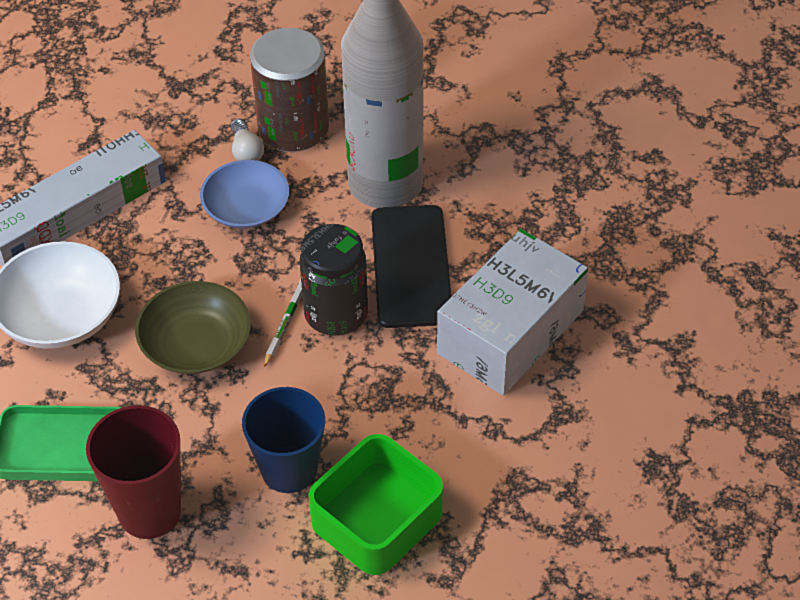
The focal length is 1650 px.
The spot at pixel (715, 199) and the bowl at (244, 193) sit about 0.47 meters from each other.
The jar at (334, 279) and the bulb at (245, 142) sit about 0.25 meters from each other.
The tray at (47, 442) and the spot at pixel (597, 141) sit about 0.64 meters from each other.
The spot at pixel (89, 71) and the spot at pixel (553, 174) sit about 0.51 meters from each other.
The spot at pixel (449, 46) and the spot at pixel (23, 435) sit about 0.64 meters from each other.
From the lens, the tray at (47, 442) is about 1.47 meters away.
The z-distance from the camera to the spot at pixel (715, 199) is 1.65 meters.
